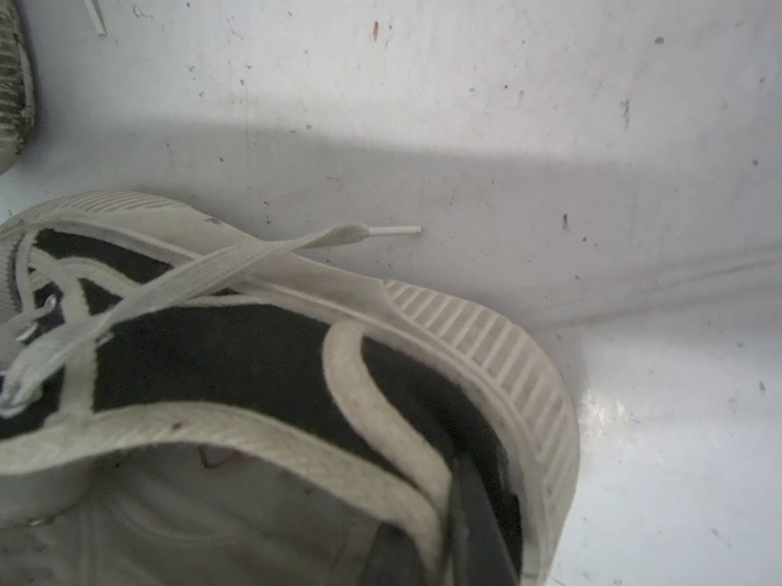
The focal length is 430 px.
**Question:** Say whether the arm needs to shift left or right to align with the shoe at column 317, row 402. Use a full sentence.
**Answer:** With the gripper as reference, the shoe at column 317, row 402 sits to the left.

**Question:** Where is the shoe at column 317, row 402 vertically relative to where my hand is pointing, in the wrist camera image? Report lengths in mm. Use a full sentence.
**Answer:** In the eye-in-hand camera, the up/down gap between the gripper's aim and the shoe at column 317, row 402 is 21 millimeters up.

